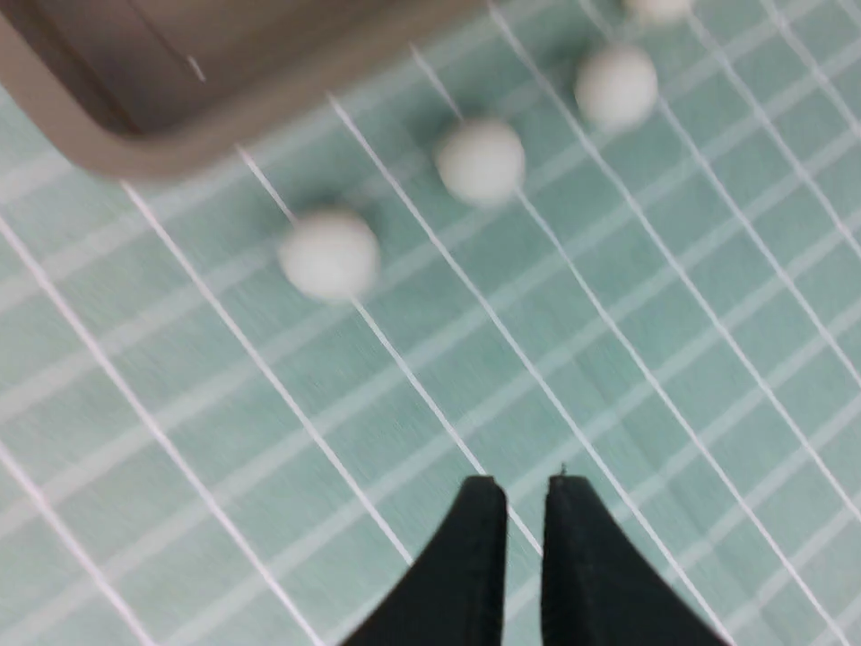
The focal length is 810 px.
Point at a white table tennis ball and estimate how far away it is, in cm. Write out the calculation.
Pixel: (481, 158)
Edges: (452, 193), (514, 131)
Span in pixels = sqrt((514 - 452)**2 + (193 - 131)**2) = 88 px
Actual span ~ 4.2 cm
Distance from the camera = focal length * actual span / span in pixels = 810 * 4.2 / 88 = 38.7 cm
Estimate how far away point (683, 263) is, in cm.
42.6
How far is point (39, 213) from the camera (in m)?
0.340
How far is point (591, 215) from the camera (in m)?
0.416
